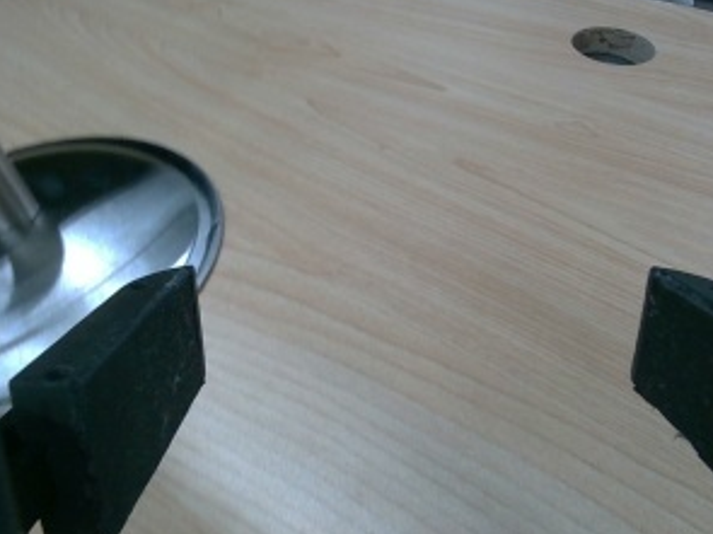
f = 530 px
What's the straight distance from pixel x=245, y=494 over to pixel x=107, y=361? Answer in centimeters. 9.8 centimeters or so.
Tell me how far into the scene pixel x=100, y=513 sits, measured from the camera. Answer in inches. That's 2.6 inches.
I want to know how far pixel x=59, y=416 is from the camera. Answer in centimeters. 6.3 centimeters or so.
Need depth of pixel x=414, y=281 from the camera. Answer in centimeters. 20.0 centimeters from the camera.
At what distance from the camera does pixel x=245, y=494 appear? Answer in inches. Somewhere near 5.9 inches.
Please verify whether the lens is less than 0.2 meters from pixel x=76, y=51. no
